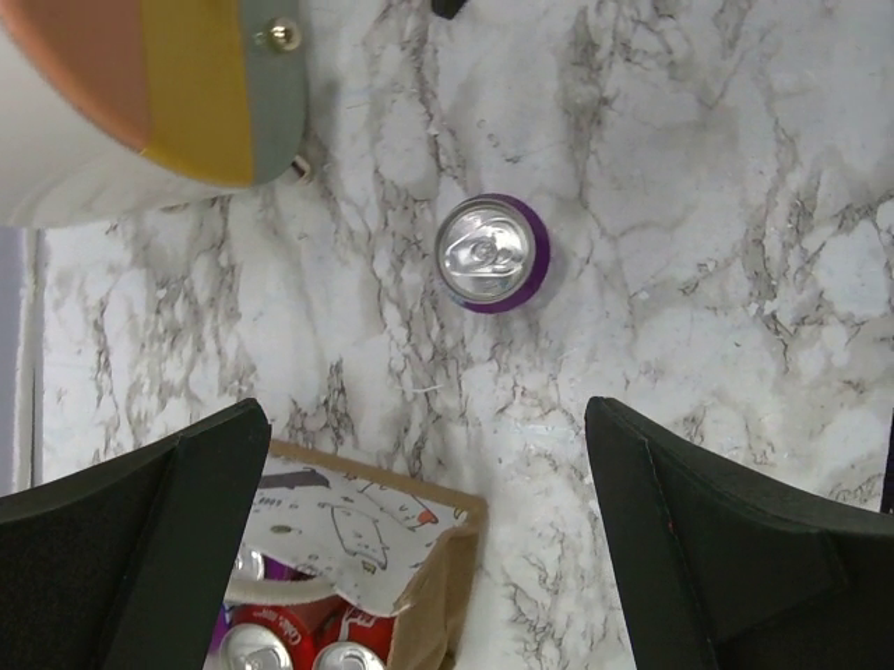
In this wrist-cam shot, is the purple aluminium beverage can on the left or the right side of the fingers? right
how much further forward from the fingertips to the purple aluminium beverage can
(Unit: cm) 13.5
